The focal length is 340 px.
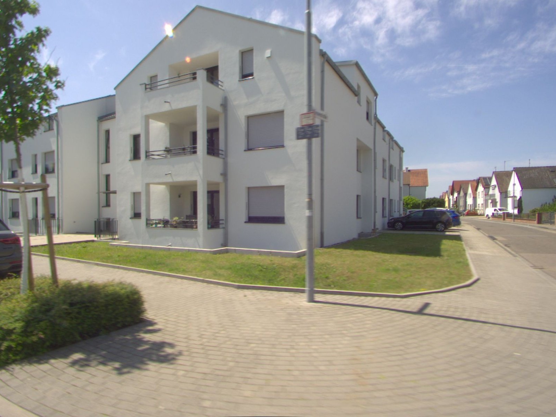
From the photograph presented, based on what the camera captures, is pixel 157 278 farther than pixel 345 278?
No

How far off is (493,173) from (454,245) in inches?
2682

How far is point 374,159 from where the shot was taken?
22.8 m

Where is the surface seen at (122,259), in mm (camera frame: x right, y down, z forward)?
(-4671, 1470, 9959)

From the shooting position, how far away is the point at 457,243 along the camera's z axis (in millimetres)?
15158

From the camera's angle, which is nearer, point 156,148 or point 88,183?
point 156,148

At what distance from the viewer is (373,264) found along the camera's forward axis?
1008 cm

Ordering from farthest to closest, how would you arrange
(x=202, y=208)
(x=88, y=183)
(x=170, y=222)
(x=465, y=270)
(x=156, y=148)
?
(x=88, y=183)
(x=156, y=148)
(x=170, y=222)
(x=202, y=208)
(x=465, y=270)

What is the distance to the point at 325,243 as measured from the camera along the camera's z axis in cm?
1399

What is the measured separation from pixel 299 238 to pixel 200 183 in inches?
173

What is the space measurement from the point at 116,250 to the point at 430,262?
11.2 m

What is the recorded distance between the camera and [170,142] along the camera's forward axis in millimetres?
16132

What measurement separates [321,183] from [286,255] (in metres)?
3.45

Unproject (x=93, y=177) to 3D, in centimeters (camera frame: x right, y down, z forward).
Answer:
(-1233, -200, 2218)

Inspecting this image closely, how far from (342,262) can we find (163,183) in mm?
8648

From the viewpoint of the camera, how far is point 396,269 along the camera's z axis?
9.03 metres

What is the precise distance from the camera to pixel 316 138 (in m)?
5.55

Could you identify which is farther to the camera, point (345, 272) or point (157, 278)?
point (345, 272)

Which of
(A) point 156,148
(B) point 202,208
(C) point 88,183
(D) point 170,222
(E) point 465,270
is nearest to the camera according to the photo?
(E) point 465,270

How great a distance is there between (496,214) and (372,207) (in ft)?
151

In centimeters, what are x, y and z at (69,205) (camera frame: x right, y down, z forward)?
(-1315, -16, 2083)

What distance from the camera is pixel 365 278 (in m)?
8.57

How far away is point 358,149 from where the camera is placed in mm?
22302
